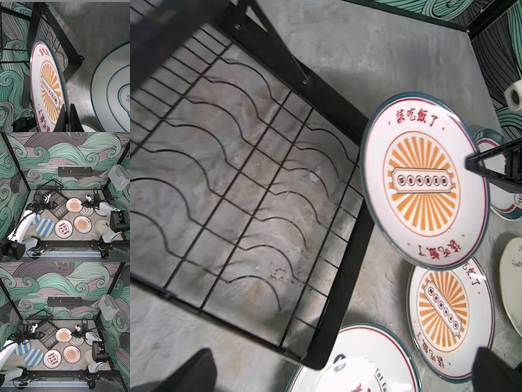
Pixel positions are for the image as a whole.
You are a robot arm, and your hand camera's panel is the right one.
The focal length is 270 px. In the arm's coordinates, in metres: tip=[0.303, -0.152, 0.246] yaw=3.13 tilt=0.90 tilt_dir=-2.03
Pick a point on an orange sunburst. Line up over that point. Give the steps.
Orange sunburst: at (421, 183)
Spot straight below the gripper: (241, 315)
Error right in the image ≈ 0.170 m
Error up in the image ≈ 0.137 m
Image right, in the arm's axes = (cos(yaw), sin(yaw)) = (cos(3.13), sin(3.13)) = (-1.000, 0.012)
Image up, in the arm's axes = (-sin(yaw), cos(yaw)) = (-0.012, -1.000)
Move = error right × image right + error up × image up = 0.170 × (-1.000, 0.012) + 0.137 × (-0.012, -1.000) = (-0.172, -0.135) m
Goal = tip + move = (0.303, -0.152) + (-0.172, -0.135) = (0.131, -0.287) m
Length of the move = √((-0.172)² + (-0.135)²) = 0.219 m
Lined up before the move (within 0.02 m)? 0.219 ≥ 0.02, so no
